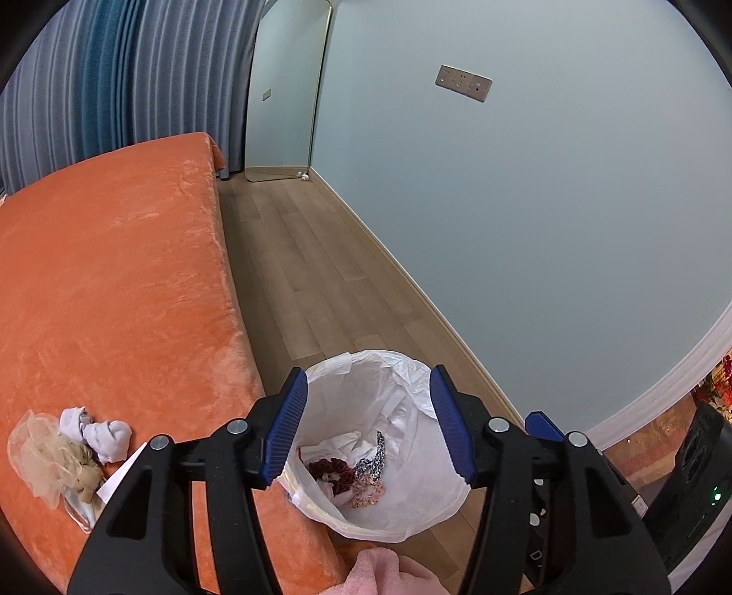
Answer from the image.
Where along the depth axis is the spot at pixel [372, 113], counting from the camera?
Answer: 1199 millimetres
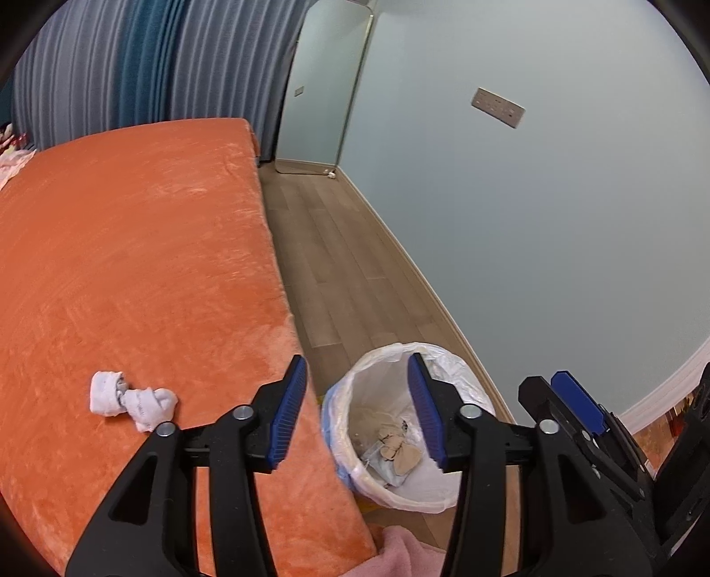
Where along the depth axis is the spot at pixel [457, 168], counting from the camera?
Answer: 1026 millimetres
